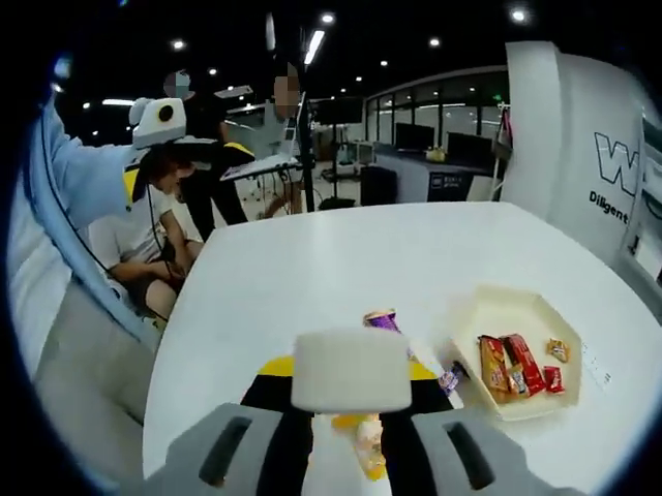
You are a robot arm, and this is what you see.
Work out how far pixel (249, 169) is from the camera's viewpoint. 0.68 metres
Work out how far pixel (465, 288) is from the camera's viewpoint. 0.31 metres
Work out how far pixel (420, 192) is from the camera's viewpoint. 2.08 metres
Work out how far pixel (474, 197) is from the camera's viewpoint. 2.03 metres
